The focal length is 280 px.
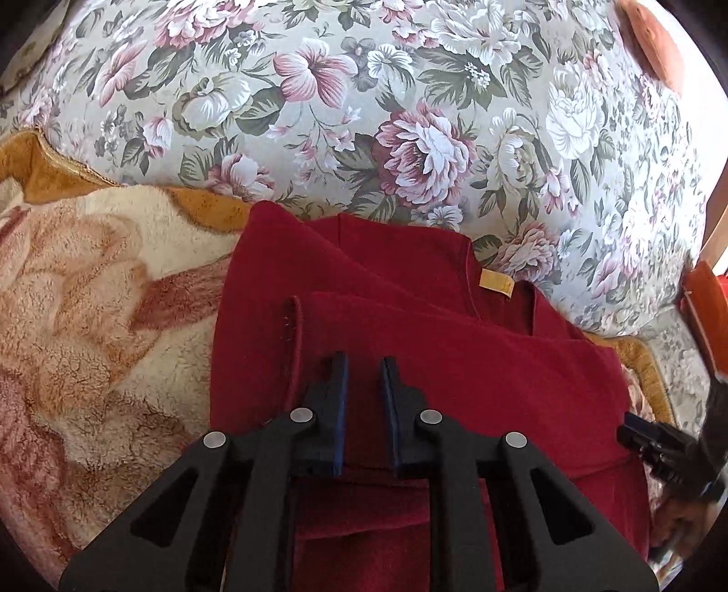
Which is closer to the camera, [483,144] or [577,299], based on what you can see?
[483,144]

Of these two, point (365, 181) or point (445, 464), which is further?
point (365, 181)

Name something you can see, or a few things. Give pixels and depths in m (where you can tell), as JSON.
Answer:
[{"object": "floral cushion", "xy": [364, 114], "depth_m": 0.177}, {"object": "dark red sweater", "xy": [455, 364], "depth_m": 0.132}, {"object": "tan neck label", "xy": [496, 283], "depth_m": 0.236}, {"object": "cuff", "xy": [294, 328], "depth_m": 0.109}, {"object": "orange cushion", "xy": [710, 310]}]

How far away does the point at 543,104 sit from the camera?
0.613ft

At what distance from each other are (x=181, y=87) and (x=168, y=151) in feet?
0.19

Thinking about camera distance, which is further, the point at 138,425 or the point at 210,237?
the point at 210,237

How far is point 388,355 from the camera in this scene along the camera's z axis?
0.394 feet

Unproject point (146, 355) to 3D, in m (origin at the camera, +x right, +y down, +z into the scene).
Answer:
(-0.092, 0.025, 0.094)

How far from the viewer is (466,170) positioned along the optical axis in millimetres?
201

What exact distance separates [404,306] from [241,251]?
8.6cm

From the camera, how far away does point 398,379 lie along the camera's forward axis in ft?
0.31

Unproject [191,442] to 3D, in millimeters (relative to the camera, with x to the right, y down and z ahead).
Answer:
(-63, 54, 81)

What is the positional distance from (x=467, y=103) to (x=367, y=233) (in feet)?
0.47

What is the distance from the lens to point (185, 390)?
9.3cm

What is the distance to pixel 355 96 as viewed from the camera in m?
0.17

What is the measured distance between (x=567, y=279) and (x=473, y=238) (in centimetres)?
15.0

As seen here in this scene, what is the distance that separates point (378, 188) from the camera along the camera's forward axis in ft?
0.67

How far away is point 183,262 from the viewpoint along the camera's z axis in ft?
0.46
